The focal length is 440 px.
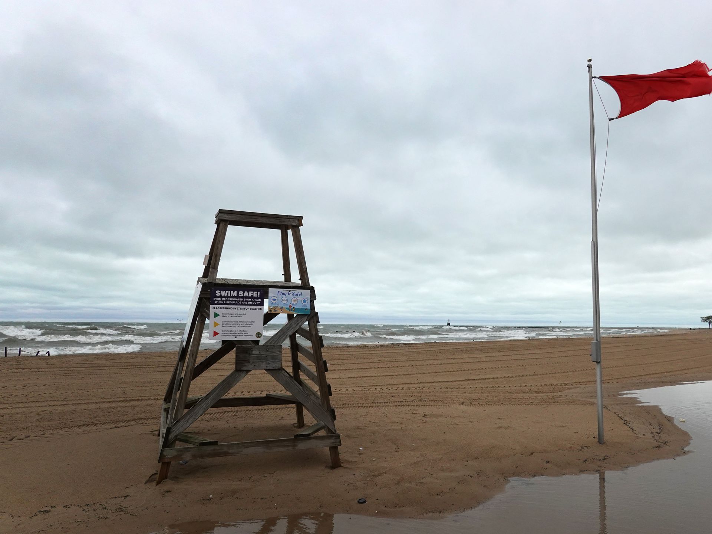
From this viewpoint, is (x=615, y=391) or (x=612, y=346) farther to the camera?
(x=612, y=346)

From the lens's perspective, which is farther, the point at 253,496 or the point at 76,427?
the point at 76,427

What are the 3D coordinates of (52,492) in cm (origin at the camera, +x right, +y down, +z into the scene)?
(-352, 262, 506)

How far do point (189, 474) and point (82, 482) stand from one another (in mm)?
1248

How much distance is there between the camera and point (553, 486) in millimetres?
5309

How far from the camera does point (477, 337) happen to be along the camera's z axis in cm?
4741

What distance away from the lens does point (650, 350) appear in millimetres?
26031

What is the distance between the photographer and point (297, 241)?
6.40m

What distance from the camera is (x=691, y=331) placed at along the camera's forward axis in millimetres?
74562

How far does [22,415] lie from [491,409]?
991 centimetres

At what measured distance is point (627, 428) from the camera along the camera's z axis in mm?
7957

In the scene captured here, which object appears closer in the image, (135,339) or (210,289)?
(210,289)

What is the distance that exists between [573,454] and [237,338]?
17.0 feet

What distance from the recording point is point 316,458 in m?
6.29

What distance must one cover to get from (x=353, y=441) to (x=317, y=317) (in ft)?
7.40

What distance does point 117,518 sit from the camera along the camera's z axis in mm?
4418

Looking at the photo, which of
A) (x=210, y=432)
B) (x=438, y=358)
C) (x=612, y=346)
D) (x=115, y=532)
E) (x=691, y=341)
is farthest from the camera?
(x=691, y=341)

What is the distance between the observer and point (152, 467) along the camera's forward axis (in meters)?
5.86

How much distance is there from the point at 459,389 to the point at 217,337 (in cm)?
903

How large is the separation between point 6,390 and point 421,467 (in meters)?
12.0

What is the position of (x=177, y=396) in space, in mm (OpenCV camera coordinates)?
(-2335, 1699, 5695)

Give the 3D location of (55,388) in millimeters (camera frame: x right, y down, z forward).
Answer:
(-8382, 3393, 12133)

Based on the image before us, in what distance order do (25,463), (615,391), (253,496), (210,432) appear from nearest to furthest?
(253,496) < (25,463) < (210,432) < (615,391)
